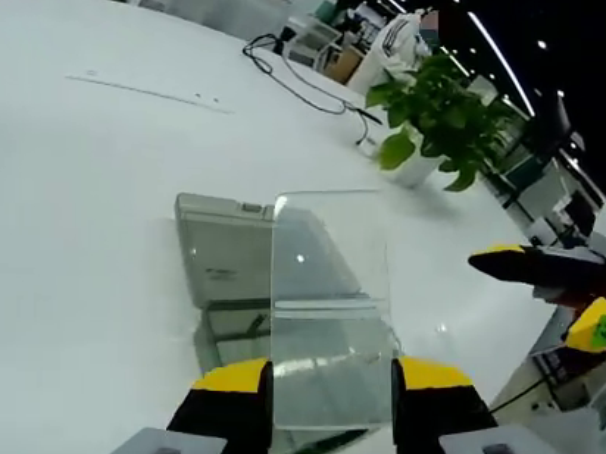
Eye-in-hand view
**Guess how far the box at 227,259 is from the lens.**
25.0 cm or so.

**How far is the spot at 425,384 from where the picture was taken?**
Roughly 8.0 cm from the viewpoint.

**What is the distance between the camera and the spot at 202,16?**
Depth: 88.3 cm.

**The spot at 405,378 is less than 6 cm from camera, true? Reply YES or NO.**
NO

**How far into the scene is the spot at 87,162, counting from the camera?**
Estimated at 25.9 cm.

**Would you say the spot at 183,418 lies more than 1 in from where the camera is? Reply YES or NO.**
YES

